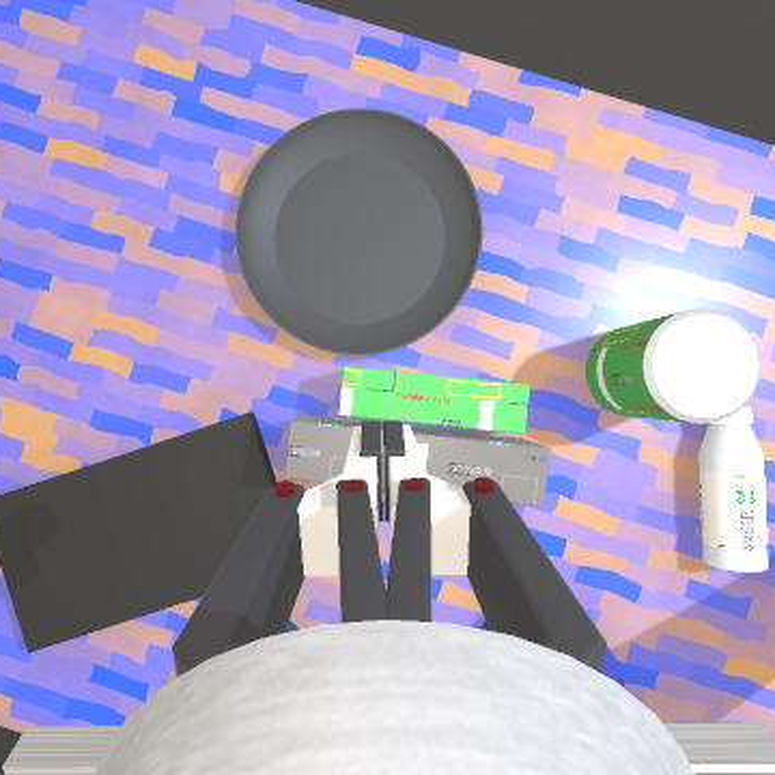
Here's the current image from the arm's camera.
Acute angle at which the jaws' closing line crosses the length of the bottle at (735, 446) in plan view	89 degrees
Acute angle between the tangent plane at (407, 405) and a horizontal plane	0 degrees
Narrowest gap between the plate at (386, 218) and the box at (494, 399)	0.01 meters
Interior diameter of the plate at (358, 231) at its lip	0.19 meters
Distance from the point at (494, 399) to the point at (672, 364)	0.12 meters
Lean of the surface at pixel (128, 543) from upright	90 degrees
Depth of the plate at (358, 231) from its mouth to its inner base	0.02 meters
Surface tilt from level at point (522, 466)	0 degrees
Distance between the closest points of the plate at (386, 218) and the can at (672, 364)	0.11 meters
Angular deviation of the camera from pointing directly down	1 degree
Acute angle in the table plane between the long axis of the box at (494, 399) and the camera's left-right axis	6 degrees
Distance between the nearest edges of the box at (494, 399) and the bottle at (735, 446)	0.15 meters
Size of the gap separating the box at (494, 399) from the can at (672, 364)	0.06 meters
